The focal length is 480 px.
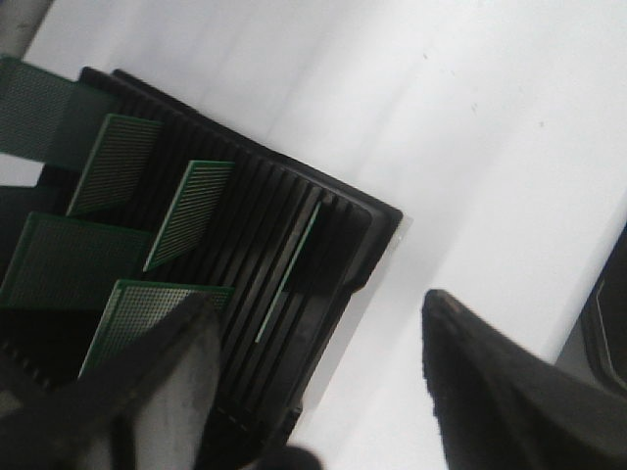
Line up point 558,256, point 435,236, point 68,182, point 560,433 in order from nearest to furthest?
point 560,433, point 558,256, point 435,236, point 68,182

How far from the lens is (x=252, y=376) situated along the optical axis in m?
0.29

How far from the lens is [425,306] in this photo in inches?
4.36

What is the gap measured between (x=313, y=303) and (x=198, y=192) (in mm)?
91

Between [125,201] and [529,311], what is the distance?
26.4cm

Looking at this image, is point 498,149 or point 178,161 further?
point 178,161

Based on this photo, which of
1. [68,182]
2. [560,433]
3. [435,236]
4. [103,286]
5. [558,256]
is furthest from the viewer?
[68,182]

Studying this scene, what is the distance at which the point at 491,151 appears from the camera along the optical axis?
284 millimetres

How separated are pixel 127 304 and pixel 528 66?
0.858ft

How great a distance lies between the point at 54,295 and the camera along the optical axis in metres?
0.30

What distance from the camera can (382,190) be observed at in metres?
0.30

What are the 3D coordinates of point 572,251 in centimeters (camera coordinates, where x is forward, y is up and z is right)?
(26.1, -2.0, 13.9)

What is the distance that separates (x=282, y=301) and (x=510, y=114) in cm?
17.4

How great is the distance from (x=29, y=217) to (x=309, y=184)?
0.523 ft

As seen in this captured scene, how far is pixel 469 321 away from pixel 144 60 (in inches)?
14.43

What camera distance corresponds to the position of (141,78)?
387mm

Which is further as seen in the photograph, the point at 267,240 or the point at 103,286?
the point at 103,286

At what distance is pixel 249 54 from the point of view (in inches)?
14.00

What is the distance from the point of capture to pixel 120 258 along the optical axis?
0.32 m

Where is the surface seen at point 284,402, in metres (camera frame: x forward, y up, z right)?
(0.281, -0.111, -0.017)

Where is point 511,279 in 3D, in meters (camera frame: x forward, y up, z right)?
(0.270, -0.037, 0.110)

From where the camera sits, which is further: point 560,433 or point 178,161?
point 178,161

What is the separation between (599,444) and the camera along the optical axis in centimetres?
6.0
